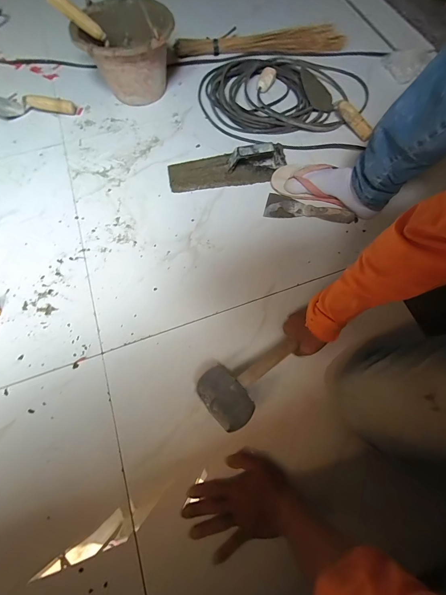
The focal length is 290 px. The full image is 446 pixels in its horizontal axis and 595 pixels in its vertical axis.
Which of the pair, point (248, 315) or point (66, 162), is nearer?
point (248, 315)

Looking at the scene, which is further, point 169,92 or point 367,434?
point 169,92

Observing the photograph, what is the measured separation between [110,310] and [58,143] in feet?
1.781

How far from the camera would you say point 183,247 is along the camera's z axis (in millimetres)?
646

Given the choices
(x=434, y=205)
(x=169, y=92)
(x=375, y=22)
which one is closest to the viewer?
(x=434, y=205)

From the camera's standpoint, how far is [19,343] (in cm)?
57.9

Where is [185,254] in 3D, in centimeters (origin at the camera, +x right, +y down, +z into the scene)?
(-8.2, -9.8, 63.9)

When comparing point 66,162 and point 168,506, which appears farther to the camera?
point 66,162

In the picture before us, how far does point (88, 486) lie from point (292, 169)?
75.4 cm

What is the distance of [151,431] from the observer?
20.24 inches

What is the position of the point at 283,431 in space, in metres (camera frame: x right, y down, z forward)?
(0.108, 0.235, 0.511)

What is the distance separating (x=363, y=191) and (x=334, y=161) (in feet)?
0.783

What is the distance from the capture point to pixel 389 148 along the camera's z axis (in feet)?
1.630

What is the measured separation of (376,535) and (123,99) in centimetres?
115.7

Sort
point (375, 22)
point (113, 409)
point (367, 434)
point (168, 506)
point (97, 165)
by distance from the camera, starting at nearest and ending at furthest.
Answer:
point (367, 434) → point (168, 506) → point (113, 409) → point (97, 165) → point (375, 22)

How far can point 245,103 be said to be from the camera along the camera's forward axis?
2.634ft

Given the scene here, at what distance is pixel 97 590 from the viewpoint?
0.437 m

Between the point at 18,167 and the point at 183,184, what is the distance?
1.484 ft

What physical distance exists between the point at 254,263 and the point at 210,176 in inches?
10.36

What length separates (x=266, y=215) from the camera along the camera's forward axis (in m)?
0.671

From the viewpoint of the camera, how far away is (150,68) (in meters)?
0.748

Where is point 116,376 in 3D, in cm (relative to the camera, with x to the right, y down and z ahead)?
(-19.6, 14.5, 54.6)

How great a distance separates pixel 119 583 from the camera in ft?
1.450
